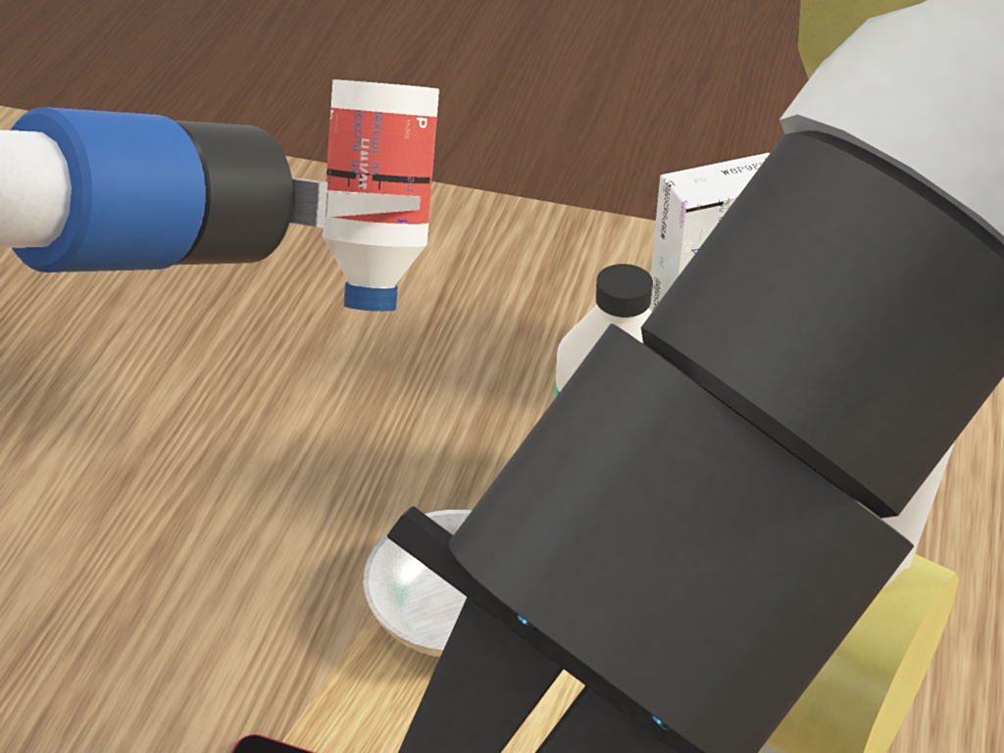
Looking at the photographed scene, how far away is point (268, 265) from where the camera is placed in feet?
3.647

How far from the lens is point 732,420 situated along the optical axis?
30.5 cm

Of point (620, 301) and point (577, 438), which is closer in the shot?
point (577, 438)

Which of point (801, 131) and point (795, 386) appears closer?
point (795, 386)

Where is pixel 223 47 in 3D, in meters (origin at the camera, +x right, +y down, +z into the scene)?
(-0.573, -0.675, 3.153)

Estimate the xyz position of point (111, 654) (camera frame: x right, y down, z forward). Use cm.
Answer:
(-21.6, 15.3, 84.8)

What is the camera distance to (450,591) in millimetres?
879

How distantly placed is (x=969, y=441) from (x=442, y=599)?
36.1 cm

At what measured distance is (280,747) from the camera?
0.794 meters

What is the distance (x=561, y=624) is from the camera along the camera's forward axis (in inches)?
12.11

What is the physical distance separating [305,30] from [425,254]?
220.8cm

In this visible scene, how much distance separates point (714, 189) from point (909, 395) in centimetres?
60.2

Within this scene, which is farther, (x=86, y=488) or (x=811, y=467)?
(x=86, y=488)

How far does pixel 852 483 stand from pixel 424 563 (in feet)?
0.296

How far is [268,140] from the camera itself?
2.518 ft

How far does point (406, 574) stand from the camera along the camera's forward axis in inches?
34.70

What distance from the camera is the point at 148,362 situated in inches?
40.57
